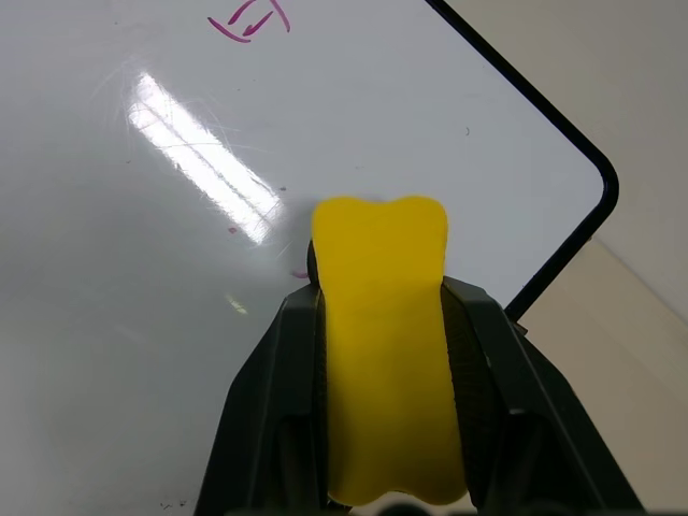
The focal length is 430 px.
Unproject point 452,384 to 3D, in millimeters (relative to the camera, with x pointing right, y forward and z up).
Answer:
(23, 85, -25)

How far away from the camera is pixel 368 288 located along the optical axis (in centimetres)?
9.3

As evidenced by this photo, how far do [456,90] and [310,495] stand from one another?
0.12 m

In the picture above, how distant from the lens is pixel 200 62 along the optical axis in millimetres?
127

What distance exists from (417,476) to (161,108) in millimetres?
116

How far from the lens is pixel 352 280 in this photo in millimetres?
94

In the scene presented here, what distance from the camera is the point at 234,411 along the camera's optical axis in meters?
0.06

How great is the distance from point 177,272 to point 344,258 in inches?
1.93

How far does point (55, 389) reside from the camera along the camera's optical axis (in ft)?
0.34

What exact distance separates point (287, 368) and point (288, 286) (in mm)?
54

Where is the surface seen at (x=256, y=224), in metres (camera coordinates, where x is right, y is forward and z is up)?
(-0.023, 0.121, 0.010)

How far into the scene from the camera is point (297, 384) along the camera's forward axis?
6.5 centimetres

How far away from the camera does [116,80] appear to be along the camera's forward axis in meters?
0.12

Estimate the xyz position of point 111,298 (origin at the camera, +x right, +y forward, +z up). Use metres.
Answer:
(-0.060, 0.111, -0.011)

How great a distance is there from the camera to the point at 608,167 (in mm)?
132

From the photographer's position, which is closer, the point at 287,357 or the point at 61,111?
the point at 287,357

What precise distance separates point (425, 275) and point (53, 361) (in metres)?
0.09

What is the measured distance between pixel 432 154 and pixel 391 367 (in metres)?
0.07

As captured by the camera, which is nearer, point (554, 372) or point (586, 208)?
point (554, 372)

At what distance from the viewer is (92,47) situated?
12.2cm

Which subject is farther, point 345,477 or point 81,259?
point 81,259
